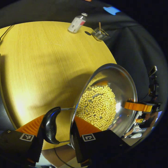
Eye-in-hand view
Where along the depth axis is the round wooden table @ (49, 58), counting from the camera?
About 6.3 inches
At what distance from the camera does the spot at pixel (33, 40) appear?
About 5.4 inches
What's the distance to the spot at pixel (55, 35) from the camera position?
About 7.2 inches
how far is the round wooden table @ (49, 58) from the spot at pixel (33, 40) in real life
About 3.2 inches
